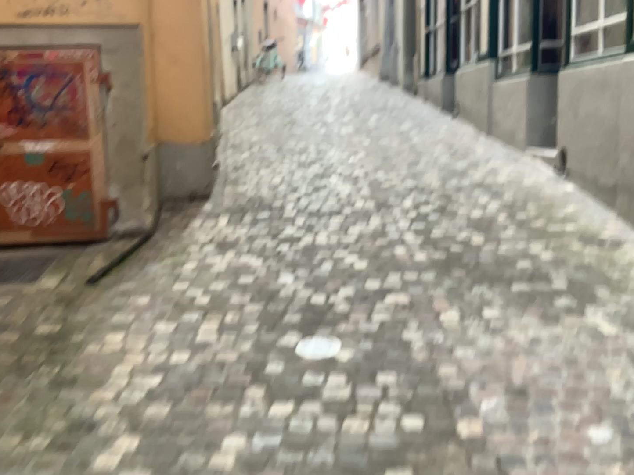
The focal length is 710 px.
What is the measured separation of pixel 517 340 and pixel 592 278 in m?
0.96

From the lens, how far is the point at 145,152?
4848mm

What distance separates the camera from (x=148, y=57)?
15.7 feet

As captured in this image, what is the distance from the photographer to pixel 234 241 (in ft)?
15.1

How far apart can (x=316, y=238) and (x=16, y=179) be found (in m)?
2.03

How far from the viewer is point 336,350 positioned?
122 inches

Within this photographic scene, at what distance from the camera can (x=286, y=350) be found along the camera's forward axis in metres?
3.08

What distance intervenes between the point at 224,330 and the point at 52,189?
217cm

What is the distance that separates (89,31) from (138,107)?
58 centimetres

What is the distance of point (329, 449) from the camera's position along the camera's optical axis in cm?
238

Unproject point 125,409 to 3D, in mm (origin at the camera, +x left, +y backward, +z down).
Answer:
(688, -2591, 619)

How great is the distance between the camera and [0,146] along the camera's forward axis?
15.3 feet

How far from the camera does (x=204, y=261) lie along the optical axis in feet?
13.8

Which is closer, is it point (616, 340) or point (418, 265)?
point (616, 340)

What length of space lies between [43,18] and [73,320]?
229 cm

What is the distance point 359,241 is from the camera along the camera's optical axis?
179 inches

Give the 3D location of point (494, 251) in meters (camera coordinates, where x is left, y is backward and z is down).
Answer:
(-1.08, -4.32, 0.09)

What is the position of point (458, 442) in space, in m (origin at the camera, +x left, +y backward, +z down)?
(-0.48, -2.42, 0.69)

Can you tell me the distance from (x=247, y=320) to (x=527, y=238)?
6.78 feet
